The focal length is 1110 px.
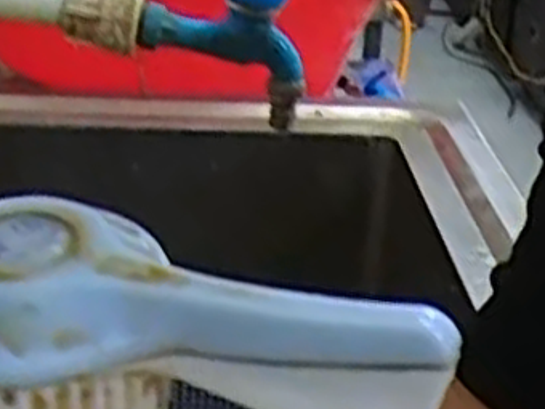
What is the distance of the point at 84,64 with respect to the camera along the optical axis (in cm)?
87.4

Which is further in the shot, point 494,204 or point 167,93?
point 167,93

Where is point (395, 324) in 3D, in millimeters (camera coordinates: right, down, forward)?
(14, 14, 130)

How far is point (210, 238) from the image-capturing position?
34.85 inches

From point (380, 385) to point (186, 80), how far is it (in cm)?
74.6

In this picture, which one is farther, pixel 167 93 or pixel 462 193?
pixel 167 93

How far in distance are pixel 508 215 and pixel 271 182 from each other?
21.9cm

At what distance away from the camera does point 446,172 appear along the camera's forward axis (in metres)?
0.803

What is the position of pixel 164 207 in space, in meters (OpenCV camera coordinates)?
(-0.086, 0.003, 0.881)

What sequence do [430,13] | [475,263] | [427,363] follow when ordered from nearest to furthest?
[427,363]
[475,263]
[430,13]

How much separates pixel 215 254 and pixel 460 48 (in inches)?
75.10

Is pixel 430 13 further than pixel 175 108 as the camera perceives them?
Yes

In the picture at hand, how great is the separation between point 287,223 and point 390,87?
633mm

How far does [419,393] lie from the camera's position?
0.131 m

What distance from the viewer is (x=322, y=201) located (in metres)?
0.889

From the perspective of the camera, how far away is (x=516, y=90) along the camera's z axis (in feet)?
8.699

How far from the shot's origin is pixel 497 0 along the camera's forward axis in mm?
2688

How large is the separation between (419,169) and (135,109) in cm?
22.2

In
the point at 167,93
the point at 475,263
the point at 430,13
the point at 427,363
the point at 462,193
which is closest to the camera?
the point at 427,363

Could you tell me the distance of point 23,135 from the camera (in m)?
0.825

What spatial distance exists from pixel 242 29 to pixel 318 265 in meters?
0.329

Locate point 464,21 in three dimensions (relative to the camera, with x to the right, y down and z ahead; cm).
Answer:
(47.5, -45.3, 273.4)

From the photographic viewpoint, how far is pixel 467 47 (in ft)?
8.828
